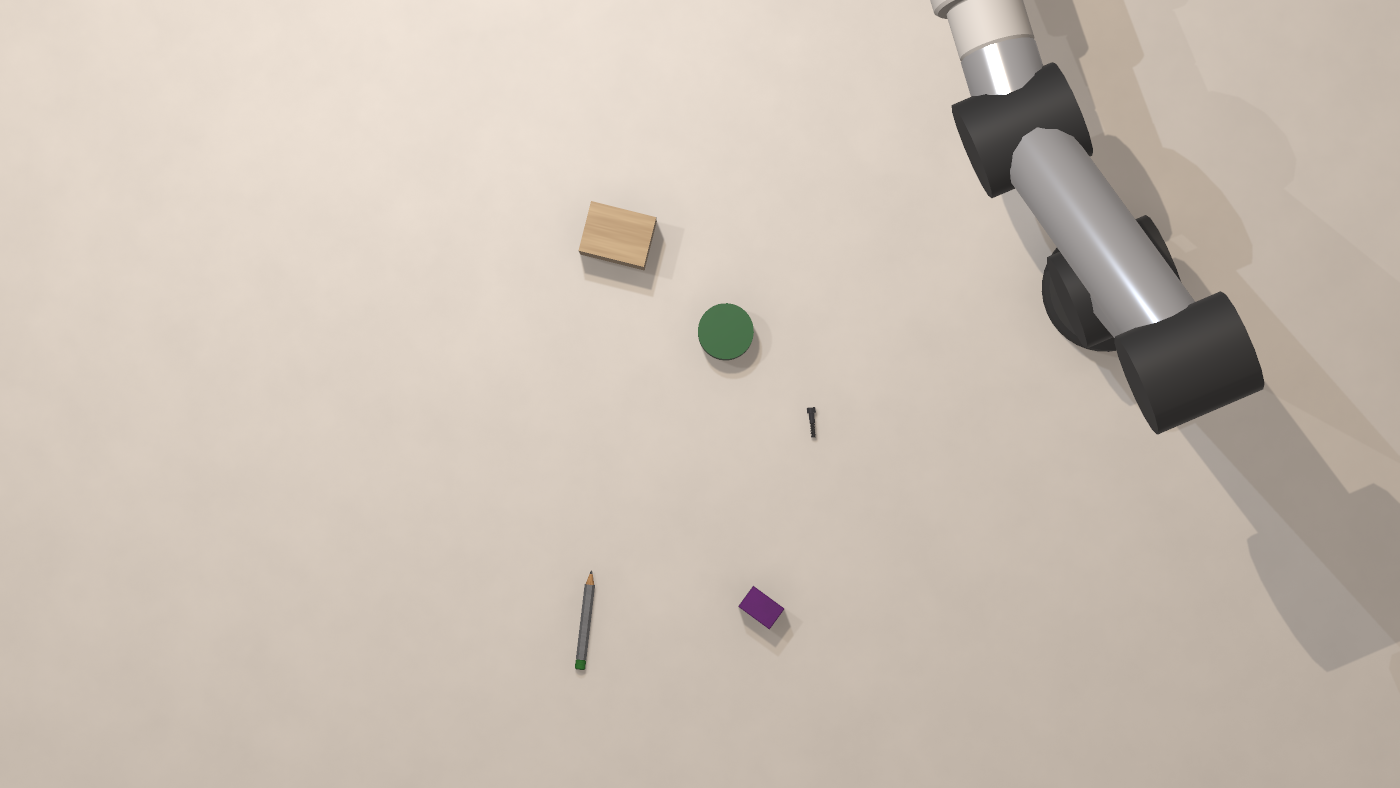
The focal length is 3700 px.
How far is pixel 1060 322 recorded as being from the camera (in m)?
3.202

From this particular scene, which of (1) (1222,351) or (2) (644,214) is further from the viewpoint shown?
(2) (644,214)

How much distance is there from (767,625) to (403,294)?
0.430m

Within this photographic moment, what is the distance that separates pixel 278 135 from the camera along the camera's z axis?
3.243 meters

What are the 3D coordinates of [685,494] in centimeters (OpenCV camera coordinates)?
(-1.3, 8.8, 323.0)

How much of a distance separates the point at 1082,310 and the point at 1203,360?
0.231m

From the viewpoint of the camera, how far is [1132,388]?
2.960 meters

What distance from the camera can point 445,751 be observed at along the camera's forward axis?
3.222m

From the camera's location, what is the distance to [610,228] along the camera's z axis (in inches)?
125.77

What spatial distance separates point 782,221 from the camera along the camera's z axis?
10.628 feet

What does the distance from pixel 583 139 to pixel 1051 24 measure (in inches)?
16.65

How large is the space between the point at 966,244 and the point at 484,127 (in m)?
0.435

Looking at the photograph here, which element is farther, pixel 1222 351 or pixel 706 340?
pixel 706 340

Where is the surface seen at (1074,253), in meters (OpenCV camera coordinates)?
(0.303, -0.114, 2.989)

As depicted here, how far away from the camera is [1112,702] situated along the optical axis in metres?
3.223

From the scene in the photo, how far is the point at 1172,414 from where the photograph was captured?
2904 mm
